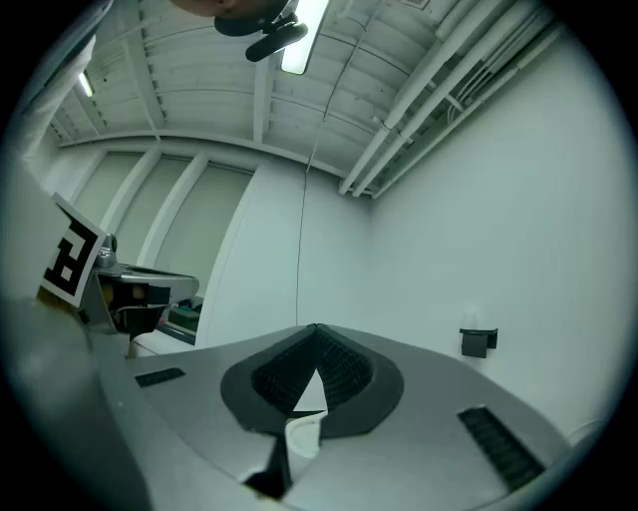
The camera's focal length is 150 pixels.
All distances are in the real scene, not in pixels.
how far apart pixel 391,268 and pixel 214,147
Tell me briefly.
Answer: About 2.51 metres.
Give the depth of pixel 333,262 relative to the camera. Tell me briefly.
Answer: Maybe 1.54 metres.
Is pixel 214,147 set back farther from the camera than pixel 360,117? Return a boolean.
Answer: True
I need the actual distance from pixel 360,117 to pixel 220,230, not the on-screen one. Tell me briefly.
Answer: 1.84 metres
